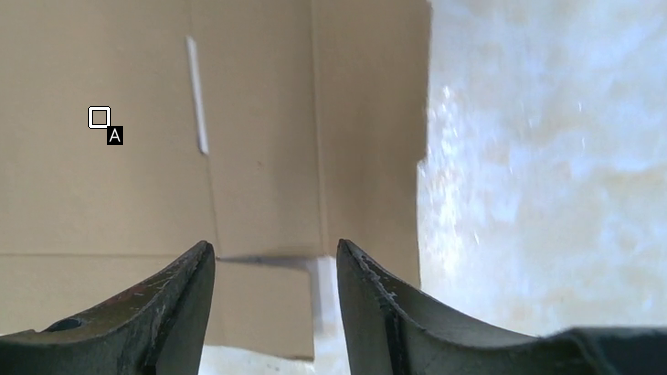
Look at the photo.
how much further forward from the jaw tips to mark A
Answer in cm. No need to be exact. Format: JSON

{"answer_cm": 9}

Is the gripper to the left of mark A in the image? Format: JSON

{"answer": false}

